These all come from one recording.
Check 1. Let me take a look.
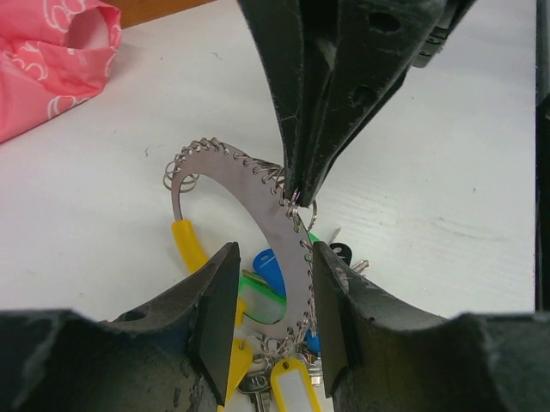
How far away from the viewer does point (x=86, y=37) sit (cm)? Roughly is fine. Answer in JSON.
{"value_cm": 30}

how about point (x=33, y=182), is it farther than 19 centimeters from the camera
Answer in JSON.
{"value": true}

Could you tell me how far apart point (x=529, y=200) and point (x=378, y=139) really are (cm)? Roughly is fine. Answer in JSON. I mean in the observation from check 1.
{"value_cm": 12}

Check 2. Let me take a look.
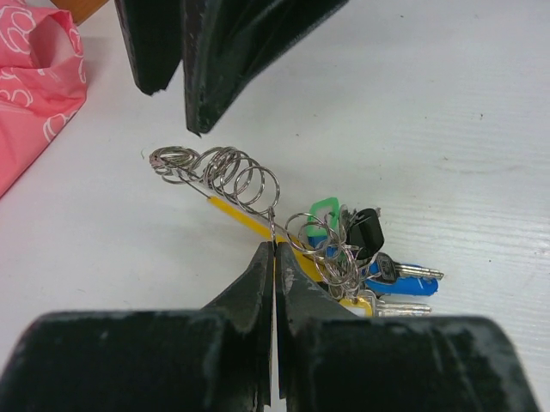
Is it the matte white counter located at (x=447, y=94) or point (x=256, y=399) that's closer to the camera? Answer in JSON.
{"value": "point (x=256, y=399)"}

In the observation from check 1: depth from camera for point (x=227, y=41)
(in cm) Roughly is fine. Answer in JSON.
{"value_cm": 36}

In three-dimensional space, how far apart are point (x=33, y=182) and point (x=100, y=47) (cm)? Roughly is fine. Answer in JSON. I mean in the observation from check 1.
{"value_cm": 13}

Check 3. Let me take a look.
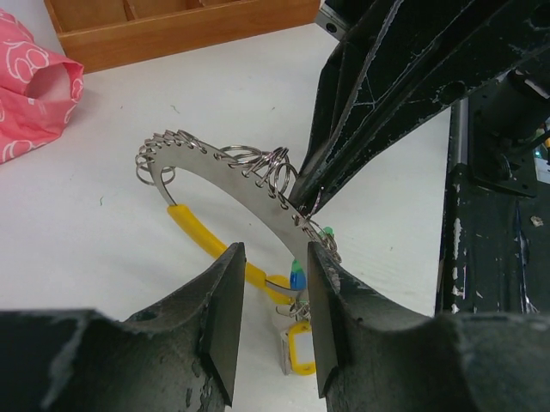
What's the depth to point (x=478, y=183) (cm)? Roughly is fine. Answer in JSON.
{"value_cm": 35}

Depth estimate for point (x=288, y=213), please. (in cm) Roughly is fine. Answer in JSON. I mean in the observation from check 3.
{"value_cm": 16}

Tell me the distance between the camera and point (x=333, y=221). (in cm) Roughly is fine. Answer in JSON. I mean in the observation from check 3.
{"value_cm": 31}

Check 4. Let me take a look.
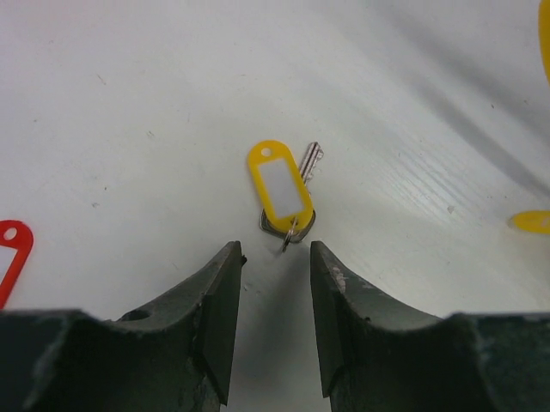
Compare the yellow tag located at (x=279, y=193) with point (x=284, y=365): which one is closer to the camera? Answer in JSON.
{"value": "point (x=284, y=365)"}

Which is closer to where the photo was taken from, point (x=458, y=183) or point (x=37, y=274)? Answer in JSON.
{"value": "point (x=37, y=274)"}

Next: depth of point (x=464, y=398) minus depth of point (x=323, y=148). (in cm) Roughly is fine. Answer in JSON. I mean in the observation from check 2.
{"value_cm": -22}

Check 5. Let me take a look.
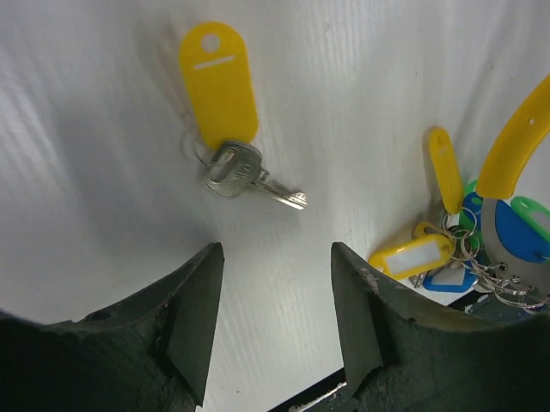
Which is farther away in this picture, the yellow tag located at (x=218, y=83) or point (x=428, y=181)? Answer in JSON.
{"value": "point (x=428, y=181)"}

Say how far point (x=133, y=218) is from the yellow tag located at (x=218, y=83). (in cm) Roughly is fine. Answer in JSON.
{"value_cm": 6}

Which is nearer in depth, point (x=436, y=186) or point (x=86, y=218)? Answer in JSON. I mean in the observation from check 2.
{"value": "point (x=436, y=186)"}

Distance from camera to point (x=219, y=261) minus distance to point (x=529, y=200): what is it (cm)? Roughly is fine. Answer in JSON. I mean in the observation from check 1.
{"value_cm": -13}

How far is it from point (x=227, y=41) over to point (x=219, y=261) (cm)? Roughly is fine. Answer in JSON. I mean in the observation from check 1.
{"value_cm": 31}

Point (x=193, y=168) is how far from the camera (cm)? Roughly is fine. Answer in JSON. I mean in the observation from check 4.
{"value_cm": 16}

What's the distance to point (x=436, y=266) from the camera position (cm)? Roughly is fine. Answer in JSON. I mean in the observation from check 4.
{"value_cm": 15}

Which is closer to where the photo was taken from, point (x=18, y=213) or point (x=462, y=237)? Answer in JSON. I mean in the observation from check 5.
{"value": "point (x=18, y=213)"}

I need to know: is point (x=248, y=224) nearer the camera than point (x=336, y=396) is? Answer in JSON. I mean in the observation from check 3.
{"value": false}

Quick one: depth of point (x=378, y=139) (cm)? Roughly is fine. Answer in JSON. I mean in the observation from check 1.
{"value_cm": 28}

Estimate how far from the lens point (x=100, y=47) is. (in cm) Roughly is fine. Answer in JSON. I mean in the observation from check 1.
{"value_cm": 29}

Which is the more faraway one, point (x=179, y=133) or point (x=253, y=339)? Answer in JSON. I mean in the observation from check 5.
{"value": "point (x=253, y=339)"}

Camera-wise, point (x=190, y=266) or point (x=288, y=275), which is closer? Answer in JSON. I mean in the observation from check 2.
{"value": "point (x=288, y=275)"}

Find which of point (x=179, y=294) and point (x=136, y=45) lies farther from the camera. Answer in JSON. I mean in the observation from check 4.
{"value": "point (x=136, y=45)"}

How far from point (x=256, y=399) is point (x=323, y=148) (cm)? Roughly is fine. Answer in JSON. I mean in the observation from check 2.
{"value_cm": 21}

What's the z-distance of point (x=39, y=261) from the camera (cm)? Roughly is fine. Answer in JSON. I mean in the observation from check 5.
{"value_cm": 12}

